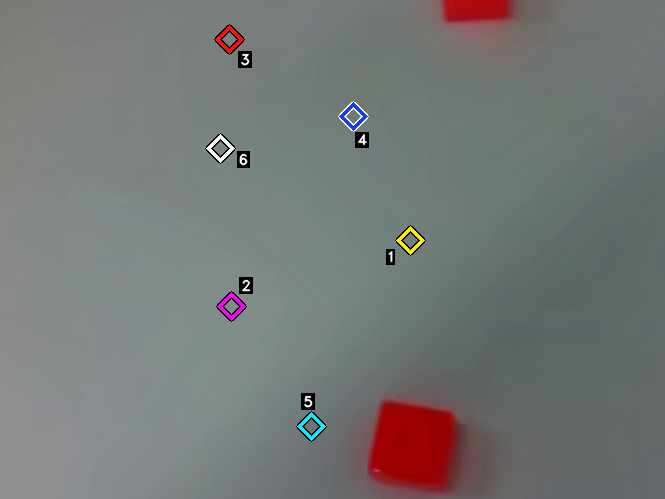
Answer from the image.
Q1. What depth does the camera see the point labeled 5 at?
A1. Approx. 0.240 metres.

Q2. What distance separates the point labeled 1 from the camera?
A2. Approx. 0.253 metres.

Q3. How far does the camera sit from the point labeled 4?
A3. Approx. 0.268 metres.

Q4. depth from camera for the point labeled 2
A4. Approx. 0.255 metres.

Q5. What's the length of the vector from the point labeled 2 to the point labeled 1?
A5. Approx. 0.044 metres.

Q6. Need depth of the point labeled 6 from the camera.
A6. Approx. 0.271 metres.

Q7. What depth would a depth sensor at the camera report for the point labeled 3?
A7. Approx. 0.283 metres.

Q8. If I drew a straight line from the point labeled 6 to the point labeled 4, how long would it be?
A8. Approx. 0.033 metres.

